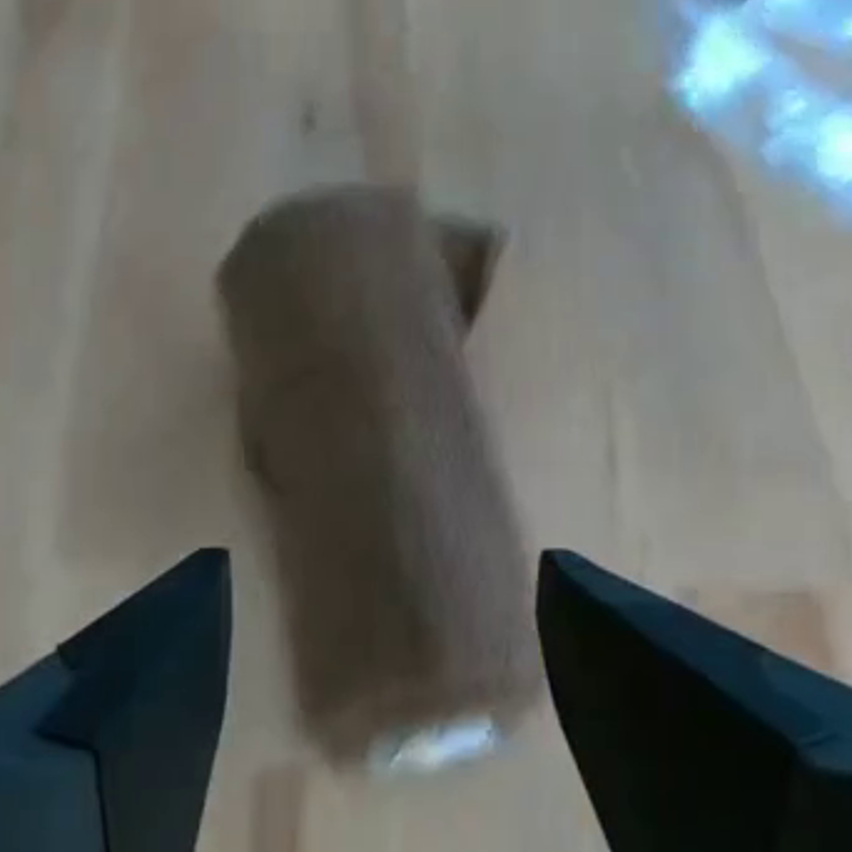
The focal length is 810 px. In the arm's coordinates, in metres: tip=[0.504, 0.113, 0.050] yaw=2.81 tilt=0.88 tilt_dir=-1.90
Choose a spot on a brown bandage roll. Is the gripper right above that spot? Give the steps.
Brown bandage roll: pixel (372, 564)
Going straight down, the gripper lands at: (386, 612)
Offset right in the picture ~ -0.003 m
Offset up in the picture ~ 0.008 m
Picture right, in the arm's axes = (cos(yaw), sin(yaw)) = (cos(2.81), sin(2.81)) = (-0.946, 0.326)
Picture up, in the arm's axes = (-sin(yaw), cos(yaw)) = (-0.326, -0.946)
Move = offset right * picture right + offset up * picture up = -0.003 * (-0.946, 0.326) + 0.008 * (-0.326, -0.946) = (0.000, -0.009) m
Goal = tip + move = (0.504, 0.113) + (0.000, -0.009) = (0.504, 0.104) m
Length of the move = sqrt(0.000**2 + (-0.009)**2) = 0.009 m
Lined up (within 0.02 m)? 0.009 < 0.02, so yes
